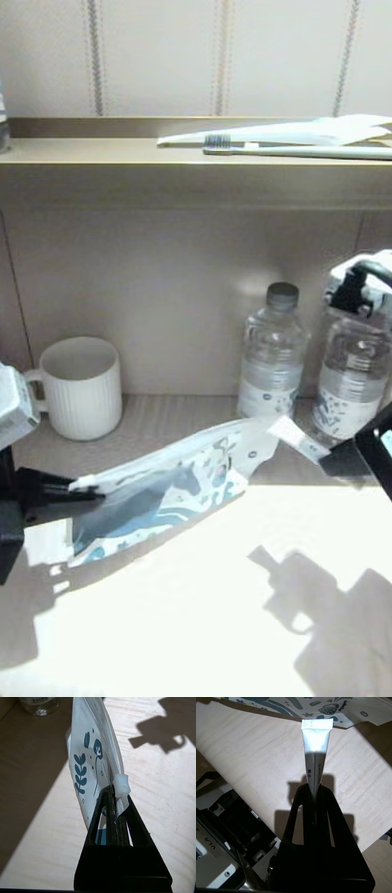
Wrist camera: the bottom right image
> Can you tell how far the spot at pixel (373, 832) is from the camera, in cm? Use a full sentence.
Relative to the camera, the spot at pixel (373, 832) sits at a depth of 27.6cm.
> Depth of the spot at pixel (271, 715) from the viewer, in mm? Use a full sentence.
In this image, the depth of the spot at pixel (271, 715) is roughly 278mm.
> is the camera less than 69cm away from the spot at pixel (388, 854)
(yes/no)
No
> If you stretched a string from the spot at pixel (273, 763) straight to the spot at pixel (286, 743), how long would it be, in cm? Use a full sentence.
Measured point to point, the spot at pixel (273, 763) and the spot at pixel (286, 743) are 3.6cm apart.
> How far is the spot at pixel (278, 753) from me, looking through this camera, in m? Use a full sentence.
The camera sees the spot at pixel (278, 753) at a depth of 0.282m.
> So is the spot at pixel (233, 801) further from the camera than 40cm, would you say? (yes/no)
Yes
